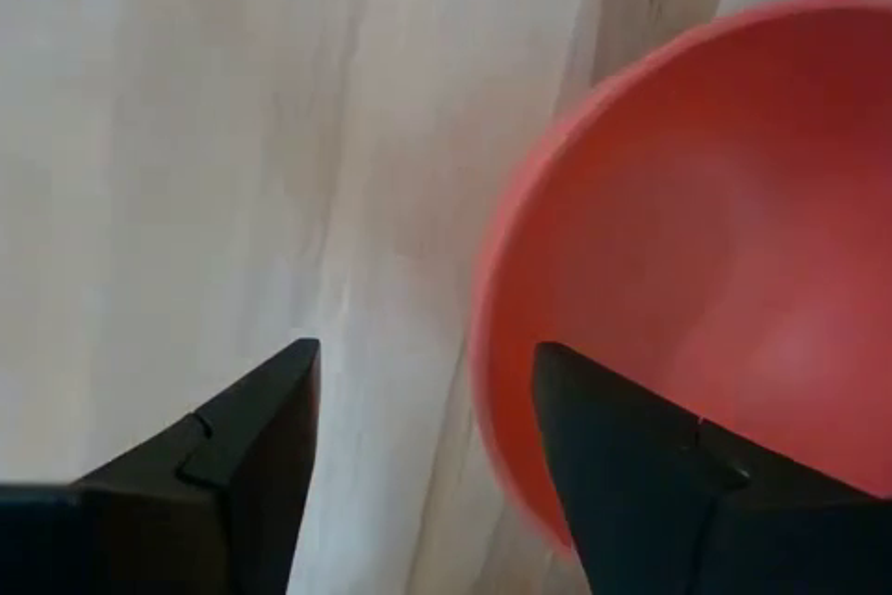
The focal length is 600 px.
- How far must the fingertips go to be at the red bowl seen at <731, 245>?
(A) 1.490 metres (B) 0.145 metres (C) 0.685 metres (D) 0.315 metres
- (B)
